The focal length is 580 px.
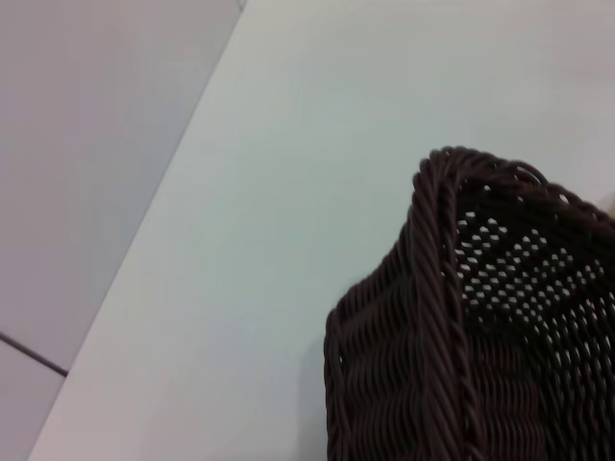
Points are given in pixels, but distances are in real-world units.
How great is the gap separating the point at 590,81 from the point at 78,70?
372 millimetres

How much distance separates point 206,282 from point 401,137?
0.621ft

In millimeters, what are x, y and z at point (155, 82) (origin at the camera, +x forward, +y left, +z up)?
(472, 117, 121)

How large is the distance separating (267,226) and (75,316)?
152 mm

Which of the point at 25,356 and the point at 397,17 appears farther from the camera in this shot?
the point at 397,17

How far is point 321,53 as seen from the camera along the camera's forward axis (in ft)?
1.753

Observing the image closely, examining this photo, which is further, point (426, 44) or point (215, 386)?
point (426, 44)

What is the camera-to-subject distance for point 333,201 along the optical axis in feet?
1.466

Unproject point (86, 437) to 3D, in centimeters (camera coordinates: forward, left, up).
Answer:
(39.0, 14.1, -13.5)

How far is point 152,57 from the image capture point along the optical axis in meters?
0.463

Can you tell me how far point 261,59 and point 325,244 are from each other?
21.5 cm

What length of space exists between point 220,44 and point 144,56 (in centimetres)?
12.0

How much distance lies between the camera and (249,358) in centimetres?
39.7

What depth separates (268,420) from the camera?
1.224 feet

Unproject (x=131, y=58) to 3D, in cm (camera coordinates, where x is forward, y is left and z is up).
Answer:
(43.9, 12.6, 13.1)

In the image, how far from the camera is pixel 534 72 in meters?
0.466

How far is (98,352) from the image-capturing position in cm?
42.3

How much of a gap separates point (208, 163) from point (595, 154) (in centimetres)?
29.6

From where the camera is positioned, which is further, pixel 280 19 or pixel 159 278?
pixel 280 19

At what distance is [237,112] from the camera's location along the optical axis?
0.519 metres

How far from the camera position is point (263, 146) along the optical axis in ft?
1.612
